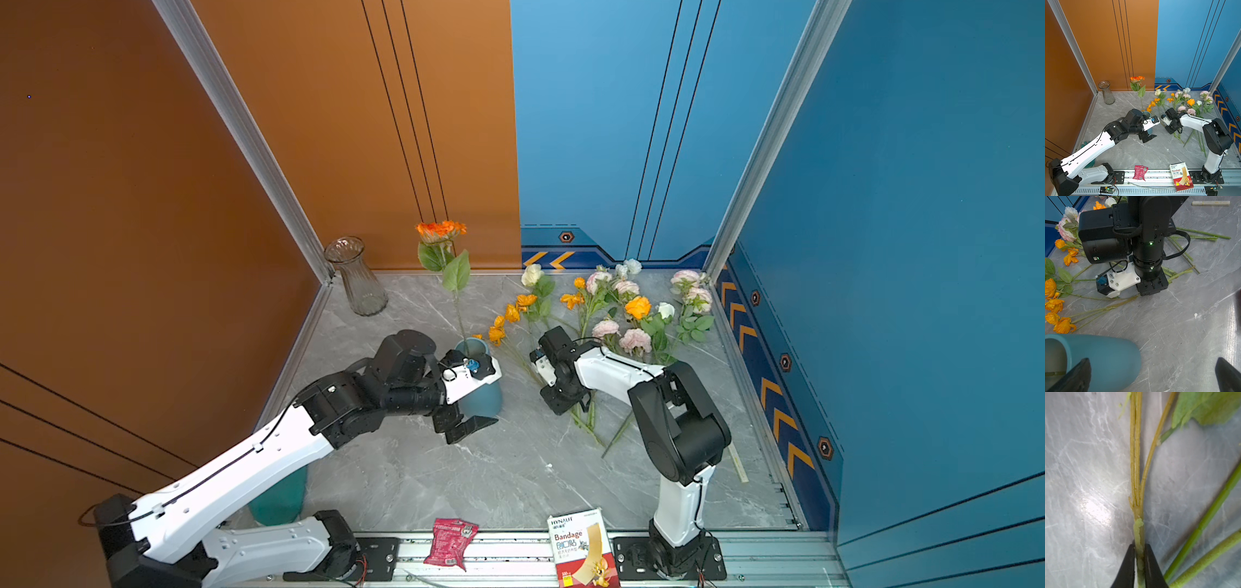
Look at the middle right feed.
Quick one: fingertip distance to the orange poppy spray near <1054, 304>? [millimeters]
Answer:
411mm
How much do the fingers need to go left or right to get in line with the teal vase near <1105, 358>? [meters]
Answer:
left: 0.06m
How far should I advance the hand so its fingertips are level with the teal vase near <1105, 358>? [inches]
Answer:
2in
